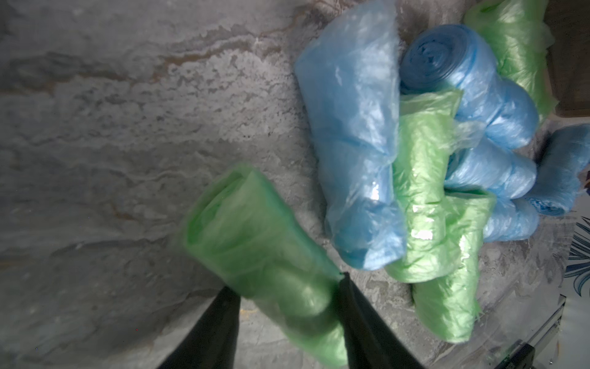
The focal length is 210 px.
Question: If the arm slides the green roll at (447, 306) to the right in the image, does that move it toward or away from the blue roll at (347, 63)?
1) toward 2) away from
Answer: 2

Question: Discarding the one that sits higher in the picture, which of the blue roll at (347, 63) or the green roll at (447, 306) is kept?
1) the green roll 2) the blue roll
Answer: 1

Question: If a sheet slid horizontally across the camera's lens and covered the blue roll at (347, 63) before the green roll at (447, 306), which side did it come in from, left or right?
1) right 2) left
Answer: 2

Question: Is it correct to say that the green roll at (447, 306) sits nearer to the camera than the blue roll at (347, 63)?
1) no 2) yes
Answer: 1

